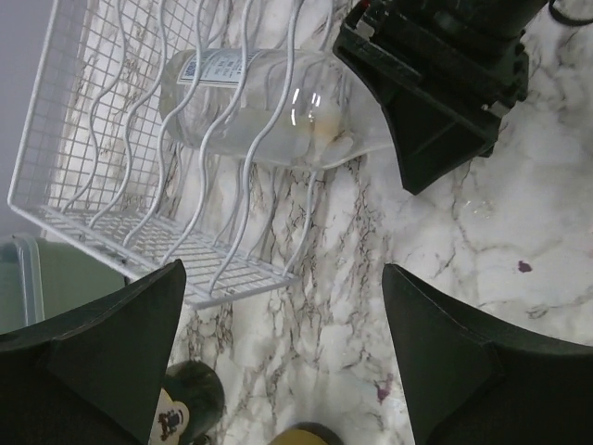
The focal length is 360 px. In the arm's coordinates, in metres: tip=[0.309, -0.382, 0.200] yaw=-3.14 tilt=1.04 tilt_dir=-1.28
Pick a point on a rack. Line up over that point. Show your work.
Rack: at (104, 171)
Spot straight below the gripper: (383, 268)
Offset right in the image ≈ -0.354 m
Offset up in the image ≈ 0.120 m
Image right, in the arm's axes = (cos(yaw), sin(yaw)) = (cos(-3.14), sin(-3.14)) = (-1.000, -0.002)
Image up, in the arm's axes = (-sin(yaw), cos(yaw)) = (0.002, -1.000)
Move = offset right × image right + offset up × image up = -0.354 × (-1.000, -0.002) + 0.120 × (0.002, -1.000) = (0.354, -0.119) m
New position = tip + move = (0.309, -0.382) + (0.354, -0.119) = (0.663, -0.501) m
Distance to move = √(0.354² + (-0.119)²) = 0.373 m
Lined up before the move (within 0.02 m)? 0.373 ≥ 0.02, so no
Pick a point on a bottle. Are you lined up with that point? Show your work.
Bottle: at (345, 120)
Spot straight below the gripper: (383, 268)
Offset right in the image ≈ -0.031 m
Offset up in the image ≈ 0.132 m
Image right, in the arm's axes = (cos(yaw), sin(yaw)) = (cos(-3.14), sin(-3.14)) = (-1.000, -0.002)
Image up, in the arm's axes = (-sin(yaw), cos(yaw)) = (0.002, -1.000)
Move = offset right × image right + offset up × image up = -0.031 × (-1.000, -0.002) + 0.132 × (0.002, -1.000) = (0.031, -0.132) m
New position = tip + move = (0.309, -0.382) + (0.031, -0.132) = (0.340, -0.514) m
Distance to move = √(0.031² + (-0.132)²) = 0.136 m
Lined up (within 0.02 m)? 0.136 ≥ 0.02, so no
